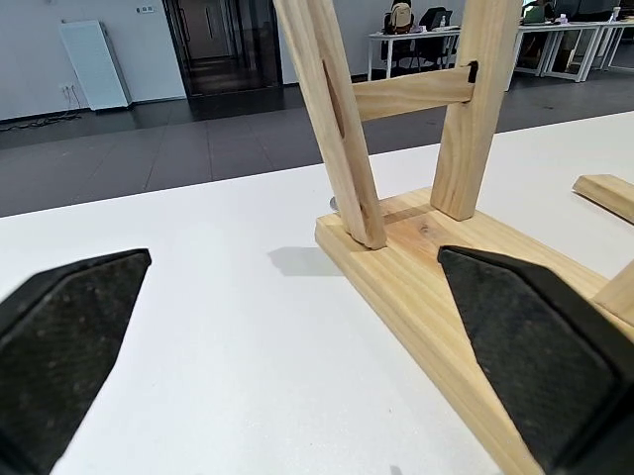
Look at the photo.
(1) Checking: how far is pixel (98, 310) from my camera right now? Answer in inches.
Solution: Depth: 2.9 in.
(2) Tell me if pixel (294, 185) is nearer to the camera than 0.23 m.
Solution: No.
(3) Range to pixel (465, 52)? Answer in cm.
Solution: That's 24.3 cm.
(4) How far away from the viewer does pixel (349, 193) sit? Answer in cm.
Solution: The camera is 24.6 cm from pixel (349, 193).
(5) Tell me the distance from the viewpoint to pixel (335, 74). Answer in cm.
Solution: 19.6 cm, roughly.
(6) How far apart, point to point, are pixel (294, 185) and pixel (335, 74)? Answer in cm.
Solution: Around 25.8 cm.
